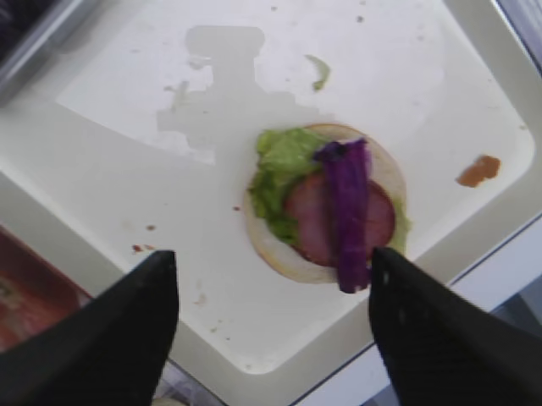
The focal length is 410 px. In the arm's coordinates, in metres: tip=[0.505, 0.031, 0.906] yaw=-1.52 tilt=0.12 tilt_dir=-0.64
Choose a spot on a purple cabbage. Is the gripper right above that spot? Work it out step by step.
Purple cabbage: pixel (345, 161)
Where the gripper would land: (260, 200)
Offset right in the image ≈ 0.040 m
Offset up in the image ≈ 0.018 m
Image right, in the arm's axes = (cos(yaw), sin(yaw)) = (cos(-1.52), sin(-1.52)) = (0.051, -0.999)
Image up, in the arm's axes = (-sin(yaw), cos(yaw)) = (0.999, 0.051)
Move = offset right * image right + offset up * image up = 0.040 * (0.051, -0.999) + 0.018 * (0.999, 0.051) = (0.020, -0.039) m
Target = tip + move = (0.505, 0.031) + (0.020, -0.039) = (0.525, -0.008) m
Distance to move = sqrt(0.020^2 + (-0.039)^2) = 0.044 m
Lined up (within 0.02 m)? 0.044 >= 0.02, so no
